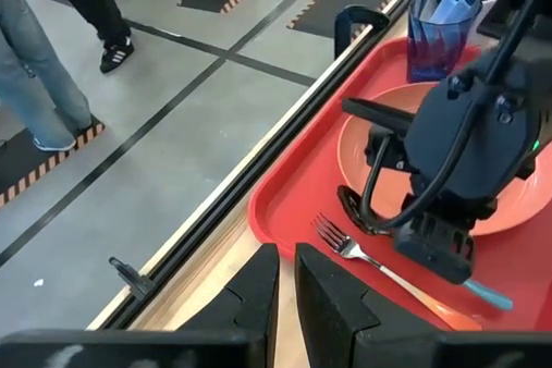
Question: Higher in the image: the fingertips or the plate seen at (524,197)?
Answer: the plate seen at (524,197)

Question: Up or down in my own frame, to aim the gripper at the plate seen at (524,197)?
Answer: down

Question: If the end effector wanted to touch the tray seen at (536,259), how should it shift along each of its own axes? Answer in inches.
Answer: right: 11.3 in, down: 5.2 in and forward: 9.2 in

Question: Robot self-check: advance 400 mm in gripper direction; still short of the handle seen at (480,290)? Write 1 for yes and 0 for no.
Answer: 0

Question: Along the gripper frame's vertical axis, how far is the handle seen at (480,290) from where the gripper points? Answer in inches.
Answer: down: 6.2 in

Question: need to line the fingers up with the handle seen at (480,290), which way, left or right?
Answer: right

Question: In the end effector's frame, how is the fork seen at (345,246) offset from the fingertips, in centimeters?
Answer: right: 9.4 cm, down: 14.1 cm and forward: 28.0 cm

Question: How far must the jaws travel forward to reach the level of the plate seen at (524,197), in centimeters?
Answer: about 27.3 cm

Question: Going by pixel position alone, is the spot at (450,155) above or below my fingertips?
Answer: above

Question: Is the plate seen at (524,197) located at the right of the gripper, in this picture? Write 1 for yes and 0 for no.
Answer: 1

